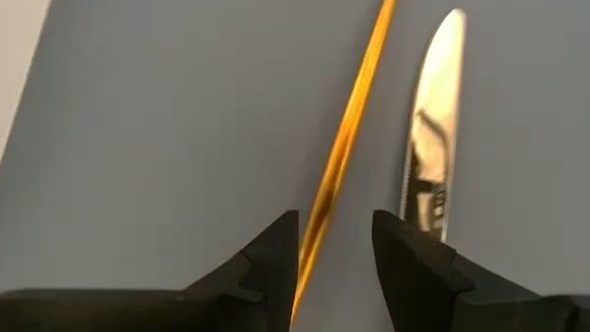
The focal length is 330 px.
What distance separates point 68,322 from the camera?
0.04 m

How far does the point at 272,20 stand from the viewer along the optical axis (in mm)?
119

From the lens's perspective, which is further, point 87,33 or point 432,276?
point 87,33

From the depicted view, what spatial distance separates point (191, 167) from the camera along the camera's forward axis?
0.409 ft

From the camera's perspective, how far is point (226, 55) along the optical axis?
0.397 ft

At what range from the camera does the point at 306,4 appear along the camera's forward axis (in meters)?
0.12

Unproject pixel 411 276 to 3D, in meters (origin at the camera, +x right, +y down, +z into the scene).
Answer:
(0.027, 0.025, 0.075)

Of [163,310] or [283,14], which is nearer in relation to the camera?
[163,310]

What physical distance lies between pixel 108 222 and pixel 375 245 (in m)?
0.10

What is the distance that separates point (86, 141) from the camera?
0.414 ft

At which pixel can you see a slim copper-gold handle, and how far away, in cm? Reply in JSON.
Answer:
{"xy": [347, 132], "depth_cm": 12.0}

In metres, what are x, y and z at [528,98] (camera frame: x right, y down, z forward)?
(0.084, -0.024, 0.116)

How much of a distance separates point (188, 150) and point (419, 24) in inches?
3.77

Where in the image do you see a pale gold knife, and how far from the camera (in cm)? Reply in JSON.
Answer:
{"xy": [434, 132], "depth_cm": 11.8}

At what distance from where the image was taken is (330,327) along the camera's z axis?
0.412 feet

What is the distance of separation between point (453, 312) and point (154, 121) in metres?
0.11

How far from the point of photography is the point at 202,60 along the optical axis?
0.12 metres

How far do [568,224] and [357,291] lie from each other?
81mm

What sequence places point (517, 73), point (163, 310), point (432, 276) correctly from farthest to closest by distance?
1. point (517, 73)
2. point (432, 276)
3. point (163, 310)
